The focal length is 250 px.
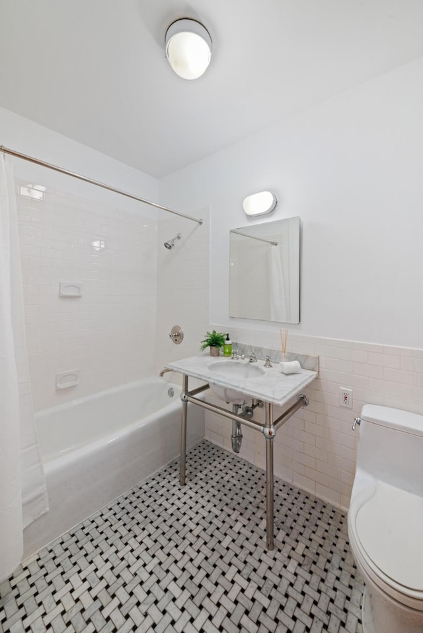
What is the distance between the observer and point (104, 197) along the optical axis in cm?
219

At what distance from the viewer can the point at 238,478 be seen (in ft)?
5.76

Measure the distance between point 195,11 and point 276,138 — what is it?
842 millimetres

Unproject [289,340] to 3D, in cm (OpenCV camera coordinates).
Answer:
(52, 16, 169)

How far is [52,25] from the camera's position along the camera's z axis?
3.69 feet

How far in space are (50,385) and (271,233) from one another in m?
1.98

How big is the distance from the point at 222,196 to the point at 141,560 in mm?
2331

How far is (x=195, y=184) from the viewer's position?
2242 mm

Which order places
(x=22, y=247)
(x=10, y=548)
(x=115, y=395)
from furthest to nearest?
(x=115, y=395) → (x=22, y=247) → (x=10, y=548)

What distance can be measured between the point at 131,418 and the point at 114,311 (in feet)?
3.30

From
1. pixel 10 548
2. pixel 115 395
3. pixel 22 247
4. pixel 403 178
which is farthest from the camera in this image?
pixel 115 395

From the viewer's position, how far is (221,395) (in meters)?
1.49

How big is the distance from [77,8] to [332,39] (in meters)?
1.12

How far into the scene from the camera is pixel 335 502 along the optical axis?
5.00 ft

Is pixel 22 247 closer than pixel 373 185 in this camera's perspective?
No

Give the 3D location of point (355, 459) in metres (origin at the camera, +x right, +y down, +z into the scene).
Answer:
(0.83, 0.82, 1.45)

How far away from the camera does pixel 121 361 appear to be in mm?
2389

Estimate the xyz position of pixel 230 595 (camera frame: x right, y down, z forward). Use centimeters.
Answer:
(8, 118, 107)

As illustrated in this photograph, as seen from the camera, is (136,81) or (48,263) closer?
(136,81)

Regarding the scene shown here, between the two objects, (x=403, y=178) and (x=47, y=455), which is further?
(x=47, y=455)

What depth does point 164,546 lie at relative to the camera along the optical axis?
1278 mm

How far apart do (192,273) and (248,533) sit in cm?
185

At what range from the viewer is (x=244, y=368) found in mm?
1719
